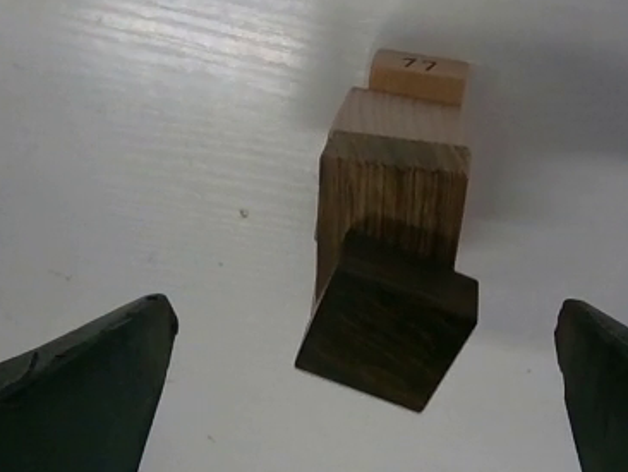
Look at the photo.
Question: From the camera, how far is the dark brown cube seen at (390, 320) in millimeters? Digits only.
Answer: 135

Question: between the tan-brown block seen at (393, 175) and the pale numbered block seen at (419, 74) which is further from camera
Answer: pale numbered block

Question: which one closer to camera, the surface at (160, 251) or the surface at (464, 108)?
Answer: surface at (464, 108)

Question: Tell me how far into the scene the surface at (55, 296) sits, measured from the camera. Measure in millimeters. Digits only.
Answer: 253

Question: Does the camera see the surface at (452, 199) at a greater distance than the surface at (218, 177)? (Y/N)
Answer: N

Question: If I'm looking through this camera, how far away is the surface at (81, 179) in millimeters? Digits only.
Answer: 222

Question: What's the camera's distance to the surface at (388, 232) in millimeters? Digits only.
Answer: 138

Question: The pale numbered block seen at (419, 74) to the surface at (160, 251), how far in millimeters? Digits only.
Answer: 111

